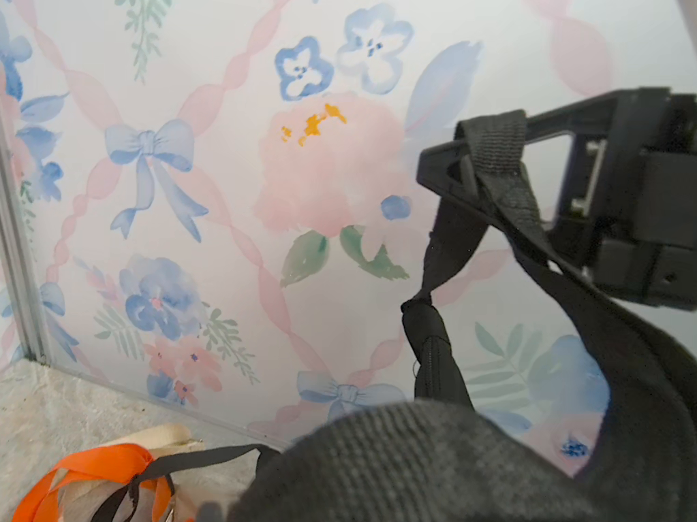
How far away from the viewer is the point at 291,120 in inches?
20.27

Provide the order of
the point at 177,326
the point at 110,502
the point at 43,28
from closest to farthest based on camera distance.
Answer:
1. the point at 110,502
2. the point at 43,28
3. the point at 177,326

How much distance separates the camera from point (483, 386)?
1.960 feet

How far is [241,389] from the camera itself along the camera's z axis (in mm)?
692

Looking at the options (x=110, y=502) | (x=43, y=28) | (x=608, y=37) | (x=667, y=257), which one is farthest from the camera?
(x=43, y=28)

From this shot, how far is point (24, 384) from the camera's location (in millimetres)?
641

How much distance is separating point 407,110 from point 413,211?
0.100 m

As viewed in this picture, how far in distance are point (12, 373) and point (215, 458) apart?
1.484 feet

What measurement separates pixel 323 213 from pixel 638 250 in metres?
0.391

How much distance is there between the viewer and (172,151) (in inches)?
22.01

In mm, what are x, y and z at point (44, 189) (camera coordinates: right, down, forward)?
(-475, -106, 627)

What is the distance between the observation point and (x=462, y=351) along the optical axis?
58.5cm

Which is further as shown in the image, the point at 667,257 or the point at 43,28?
the point at 43,28

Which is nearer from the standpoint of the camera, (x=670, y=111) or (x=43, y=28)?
(x=670, y=111)

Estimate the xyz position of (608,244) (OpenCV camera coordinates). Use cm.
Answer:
(8.4, -0.5, 18.6)

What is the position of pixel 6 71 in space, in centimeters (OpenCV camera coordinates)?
(-49.0, -26.0, 56.1)

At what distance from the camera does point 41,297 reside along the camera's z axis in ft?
2.351

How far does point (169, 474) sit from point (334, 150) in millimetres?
387

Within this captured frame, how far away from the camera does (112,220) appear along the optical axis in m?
0.623

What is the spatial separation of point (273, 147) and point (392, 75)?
0.477 ft

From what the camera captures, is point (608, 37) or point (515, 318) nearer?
point (608, 37)

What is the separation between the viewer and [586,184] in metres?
0.211

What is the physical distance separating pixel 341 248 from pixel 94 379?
0.544 m
